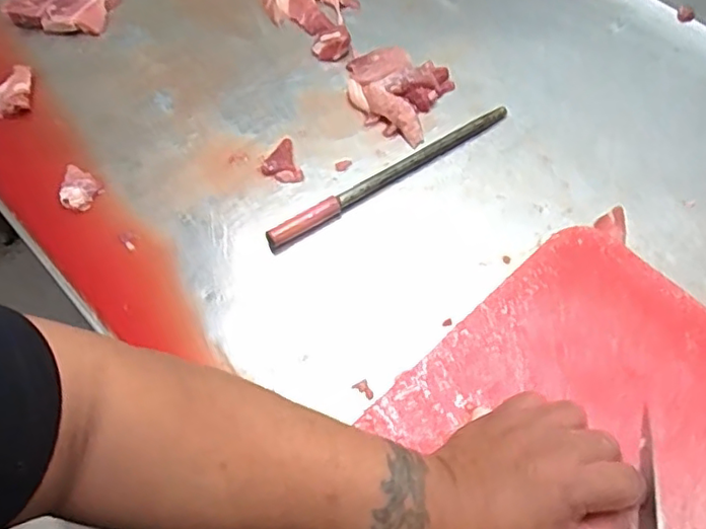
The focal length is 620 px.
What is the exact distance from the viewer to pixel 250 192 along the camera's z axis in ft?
1.935

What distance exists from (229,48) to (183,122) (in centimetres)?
11.1

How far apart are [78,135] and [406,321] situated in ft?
1.277

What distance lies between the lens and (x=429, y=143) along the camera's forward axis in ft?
1.984

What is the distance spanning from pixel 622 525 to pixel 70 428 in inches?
13.00

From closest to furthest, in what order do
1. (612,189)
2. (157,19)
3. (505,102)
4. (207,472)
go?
(207,472) < (612,189) < (505,102) < (157,19)

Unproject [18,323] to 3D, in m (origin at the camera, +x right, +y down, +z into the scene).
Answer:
(-0.160, 0.028, 0.296)

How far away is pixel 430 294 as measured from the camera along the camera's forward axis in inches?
20.82

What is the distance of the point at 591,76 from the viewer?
633 mm

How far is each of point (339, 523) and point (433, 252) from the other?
0.263 meters

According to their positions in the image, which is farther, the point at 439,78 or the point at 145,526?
the point at 439,78

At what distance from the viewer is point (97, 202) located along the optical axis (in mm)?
590

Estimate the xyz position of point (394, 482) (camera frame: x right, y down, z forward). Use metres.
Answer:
(0.024, 0.128, 0.363)

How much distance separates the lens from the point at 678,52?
648mm

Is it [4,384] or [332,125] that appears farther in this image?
[332,125]

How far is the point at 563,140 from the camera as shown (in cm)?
60.7

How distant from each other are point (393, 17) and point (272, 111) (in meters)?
0.191

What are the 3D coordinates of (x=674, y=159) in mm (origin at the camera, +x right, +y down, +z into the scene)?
(303, -99, 583)

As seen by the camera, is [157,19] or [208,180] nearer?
[208,180]

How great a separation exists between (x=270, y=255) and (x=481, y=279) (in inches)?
7.43

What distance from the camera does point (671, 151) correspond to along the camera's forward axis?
0.586 metres

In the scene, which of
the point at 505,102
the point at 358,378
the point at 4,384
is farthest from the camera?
the point at 505,102

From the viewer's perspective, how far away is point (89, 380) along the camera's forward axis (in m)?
0.306
